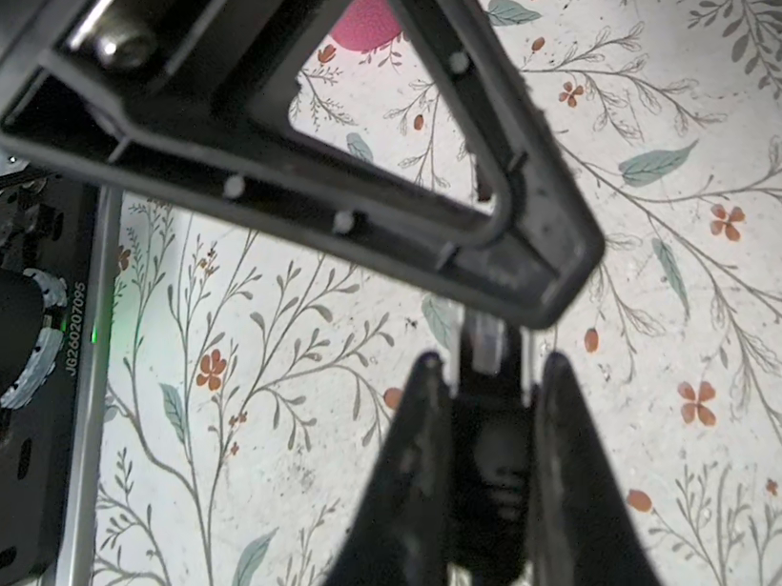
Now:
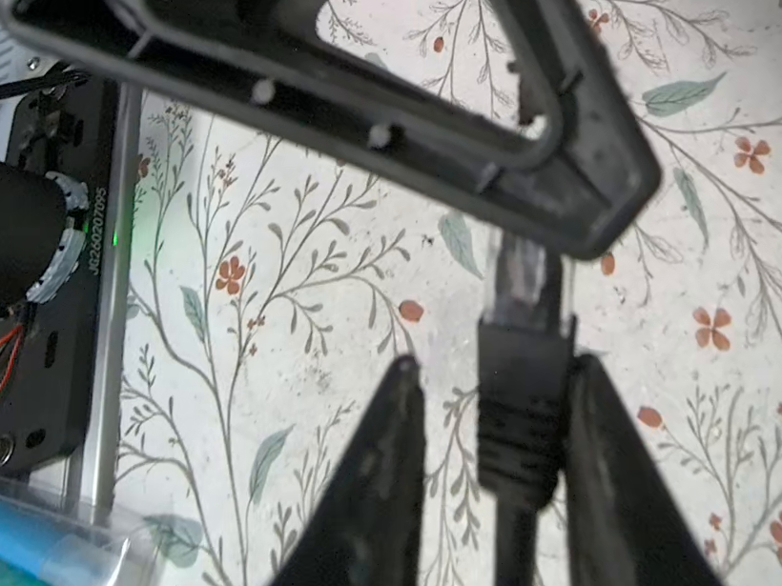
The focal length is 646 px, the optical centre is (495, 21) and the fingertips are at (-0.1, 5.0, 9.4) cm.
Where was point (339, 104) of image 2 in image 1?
[306, 194]
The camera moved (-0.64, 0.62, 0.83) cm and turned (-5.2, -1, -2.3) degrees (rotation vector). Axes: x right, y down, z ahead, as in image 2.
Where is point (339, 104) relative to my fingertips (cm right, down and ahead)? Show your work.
Same point in image 1: (306, 194)
Lens distortion: small, but non-square pixels can throw off triangulation
Depth by eye ≈ 8.5 cm
Right of the camera = (x - centre x) × depth / focal length = (339 - 495) × 8.5 / 646 = -2.1 cm
Down from the camera = (y - centre y) × depth / focal length = (104 - 21) × 8.5 / 646 = 1.1 cm
From the fingertips = (right, down, depth) - fingertips = (-2.1, 1.1, 8.5) - (-0.1, 5.0, 9.4) = (-2.0, -3.9, -0.9) cm
Between the fingers? no
